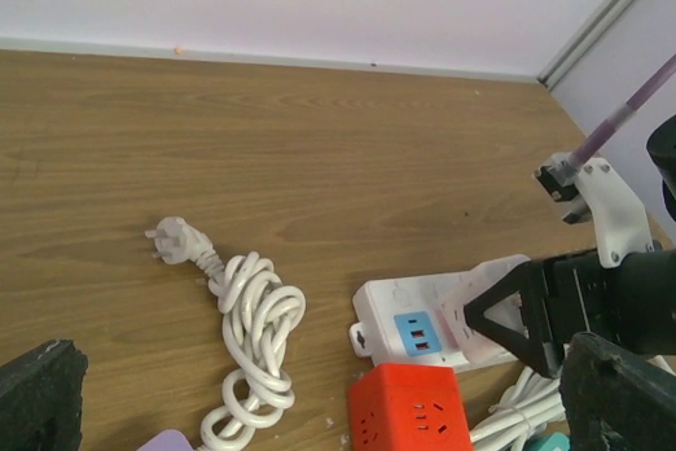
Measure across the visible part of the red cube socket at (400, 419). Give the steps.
Real span ≈ 7.6 cm
Edges: (350, 420), (464, 418)
Span in the image = √((464 - 350)² + (420 - 418)²) = 114 px
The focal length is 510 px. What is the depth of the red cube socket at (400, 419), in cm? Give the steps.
Depth = focal length · real span / span in the image = 510 · 7.6 / 114 = 34.0 cm
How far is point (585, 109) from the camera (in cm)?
84.2
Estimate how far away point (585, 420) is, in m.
0.086
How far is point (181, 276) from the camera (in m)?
0.382
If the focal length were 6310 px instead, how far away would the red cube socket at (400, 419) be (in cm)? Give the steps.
Depth = focal length · real span / span in the image = 6310 · 7.6 / 114 = 420.7 cm
